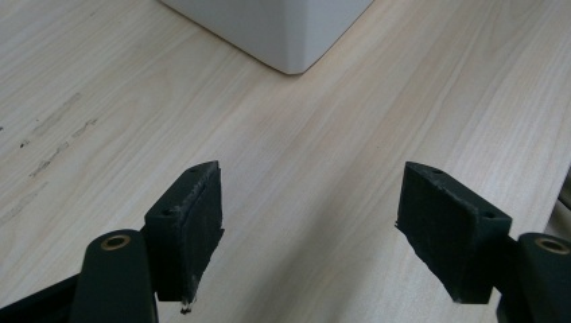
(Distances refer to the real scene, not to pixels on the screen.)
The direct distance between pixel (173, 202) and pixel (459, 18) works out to 24.6cm.
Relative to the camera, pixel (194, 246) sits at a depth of 7.5cm.
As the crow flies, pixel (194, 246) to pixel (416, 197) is 6.7cm.
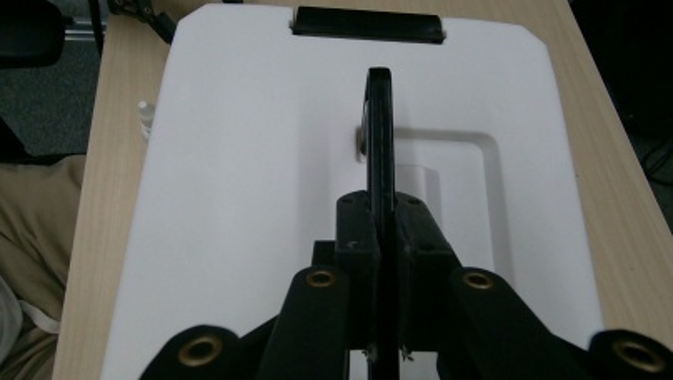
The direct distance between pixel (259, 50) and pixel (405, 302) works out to 12.7cm.
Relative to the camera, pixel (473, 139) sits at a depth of 15.0cm.
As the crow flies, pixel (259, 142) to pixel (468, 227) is 8.5cm.
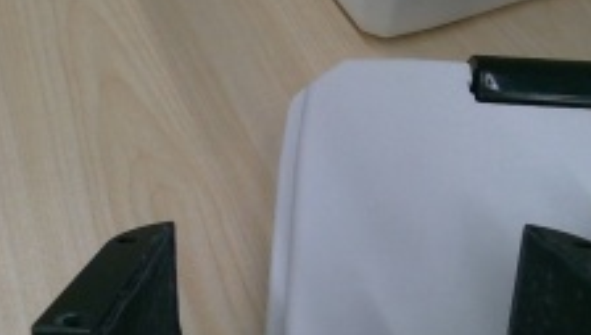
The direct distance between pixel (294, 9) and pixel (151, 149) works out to 8.3cm.
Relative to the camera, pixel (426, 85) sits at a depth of 17.8cm.
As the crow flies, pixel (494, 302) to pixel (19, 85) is 17.5cm.
